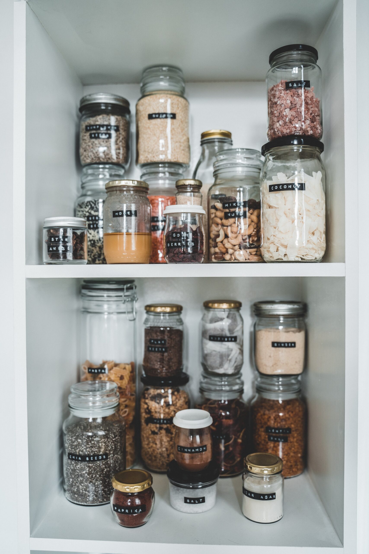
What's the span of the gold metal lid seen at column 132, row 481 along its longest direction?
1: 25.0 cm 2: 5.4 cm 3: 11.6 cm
2

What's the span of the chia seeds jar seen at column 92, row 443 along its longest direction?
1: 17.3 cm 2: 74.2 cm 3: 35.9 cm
1

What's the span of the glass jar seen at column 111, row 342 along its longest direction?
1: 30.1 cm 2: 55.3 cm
1

